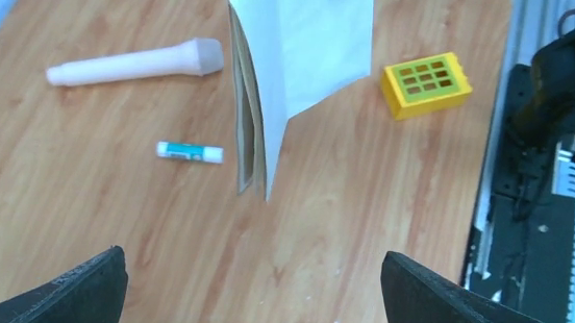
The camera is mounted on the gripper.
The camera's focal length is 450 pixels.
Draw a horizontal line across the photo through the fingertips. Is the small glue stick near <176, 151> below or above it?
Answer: Above.
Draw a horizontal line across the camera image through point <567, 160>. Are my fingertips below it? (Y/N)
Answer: Y.
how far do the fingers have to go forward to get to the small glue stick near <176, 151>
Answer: Roughly 13.0 inches.
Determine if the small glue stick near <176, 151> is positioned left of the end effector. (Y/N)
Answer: Y
